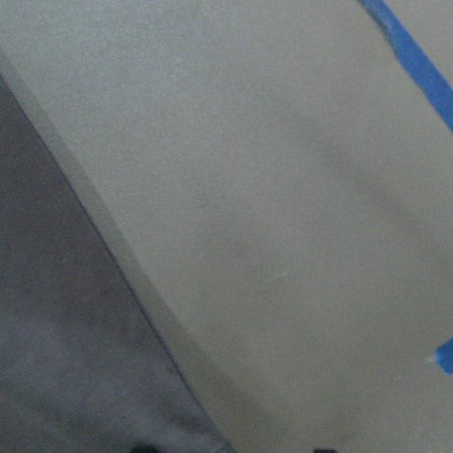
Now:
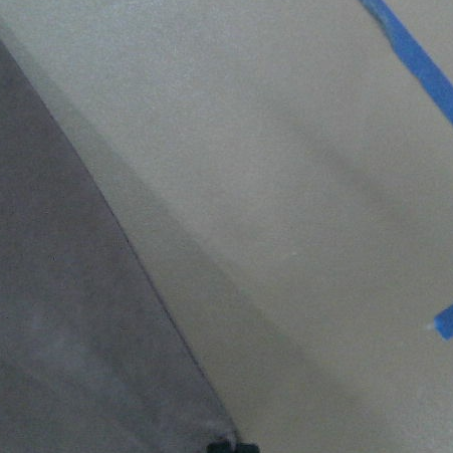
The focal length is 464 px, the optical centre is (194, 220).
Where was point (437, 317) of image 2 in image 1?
[439, 350]
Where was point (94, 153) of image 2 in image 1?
[69, 156]
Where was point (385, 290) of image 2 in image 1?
[382, 318]
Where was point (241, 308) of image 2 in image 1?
[224, 333]
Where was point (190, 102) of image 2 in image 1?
[176, 105]
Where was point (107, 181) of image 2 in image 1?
[82, 187]
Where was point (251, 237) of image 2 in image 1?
[238, 255]
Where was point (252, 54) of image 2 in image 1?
[245, 56]
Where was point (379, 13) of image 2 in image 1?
[382, 18]
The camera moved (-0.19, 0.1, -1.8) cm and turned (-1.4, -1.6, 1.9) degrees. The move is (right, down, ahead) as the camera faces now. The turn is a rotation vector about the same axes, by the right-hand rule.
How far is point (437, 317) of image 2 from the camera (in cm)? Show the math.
Match in image 1: (439, 350)
Lens distortion: small
With the camera's turn undone = (439, 350) rotated by (1.4, 1.6, -1.9) degrees = (458, 331)
Shift in x = 458 - 437 = 21 px
Pixels from centre = 458 - 194 = 264 px
Depth = (focal length * move right - pixels from centre * move ahead) / shift = (464 * (-0.19) - 264 * (-1.8)) / 21 = (-88.16 - (-475.2)) / 21 = 387.04 / 21 = 18.4 cm
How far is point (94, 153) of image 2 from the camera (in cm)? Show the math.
Match in image 1: (69, 156)
Lens distortion: small
With the camera's turn undone = (69, 156) rotated by (1.4, 1.6, -1.9) degrees = (80, 149)
Shift in x = 80 - 94 = -14 px
Pixels from centre = 80 - 194 = -114 px
Depth = (focal length * move right - pixels from centre * move ahead) / shift = (464 * (-0.19) - (-114) * (-1.8)) / (-14) = (-88.16 - 205.2) / (-14) = -293.36 / (-14) = 21.0 cm
